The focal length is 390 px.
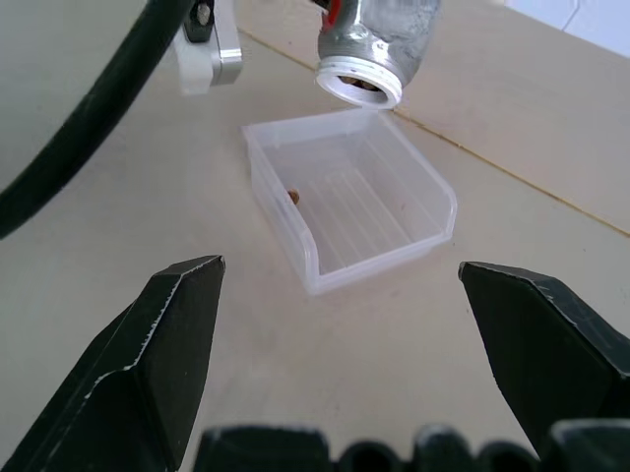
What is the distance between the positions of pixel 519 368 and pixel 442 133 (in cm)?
32.2

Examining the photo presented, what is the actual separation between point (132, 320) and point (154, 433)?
0.019 meters

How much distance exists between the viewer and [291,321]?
0.214m

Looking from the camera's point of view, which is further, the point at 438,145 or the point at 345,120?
the point at 438,145

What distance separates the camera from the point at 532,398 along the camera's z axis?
7.4 cm

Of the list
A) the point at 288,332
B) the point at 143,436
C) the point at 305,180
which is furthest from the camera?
the point at 305,180

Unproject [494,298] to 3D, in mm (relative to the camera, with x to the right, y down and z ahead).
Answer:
(42, 14, 87)

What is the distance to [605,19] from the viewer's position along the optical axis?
557mm

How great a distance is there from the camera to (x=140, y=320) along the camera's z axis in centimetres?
6.5

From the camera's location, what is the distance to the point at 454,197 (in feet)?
0.798

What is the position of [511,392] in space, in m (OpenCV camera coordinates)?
(0.042, 0.033, 0.081)

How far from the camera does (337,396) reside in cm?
19.2

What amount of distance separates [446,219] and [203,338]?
19.3 centimetres

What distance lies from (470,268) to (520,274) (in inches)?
0.74

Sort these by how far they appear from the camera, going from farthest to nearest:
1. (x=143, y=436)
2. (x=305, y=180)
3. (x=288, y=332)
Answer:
(x=305, y=180), (x=288, y=332), (x=143, y=436)

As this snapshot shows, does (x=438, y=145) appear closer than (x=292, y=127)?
No

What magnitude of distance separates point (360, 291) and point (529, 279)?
16.2 cm

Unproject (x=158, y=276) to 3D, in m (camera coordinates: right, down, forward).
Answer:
(-0.030, 0.008, 0.077)

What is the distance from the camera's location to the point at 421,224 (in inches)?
10.10

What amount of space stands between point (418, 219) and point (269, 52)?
0.245 metres

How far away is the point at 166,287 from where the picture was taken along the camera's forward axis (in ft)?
0.239

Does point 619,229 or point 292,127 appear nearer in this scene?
point 292,127

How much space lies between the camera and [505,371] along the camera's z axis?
8.2cm
